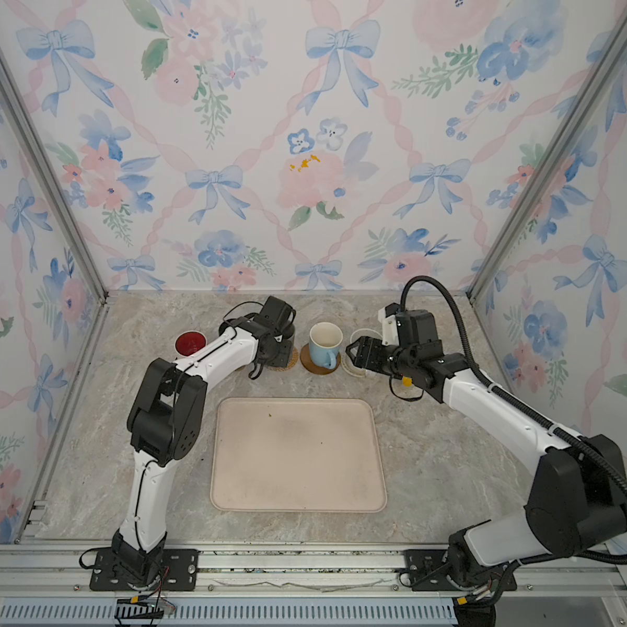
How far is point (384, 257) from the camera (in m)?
1.168
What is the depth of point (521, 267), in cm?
105.6
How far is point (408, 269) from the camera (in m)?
1.199
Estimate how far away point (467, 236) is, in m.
1.110
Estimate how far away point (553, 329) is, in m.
0.933
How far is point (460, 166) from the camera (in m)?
0.953
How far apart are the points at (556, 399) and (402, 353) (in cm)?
48.3
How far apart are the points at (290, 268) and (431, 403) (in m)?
0.552
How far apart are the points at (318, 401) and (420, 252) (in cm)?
55.0
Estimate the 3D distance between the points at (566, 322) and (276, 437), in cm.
71.7
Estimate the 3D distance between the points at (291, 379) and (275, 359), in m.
0.151
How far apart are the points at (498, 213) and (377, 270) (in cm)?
34.7
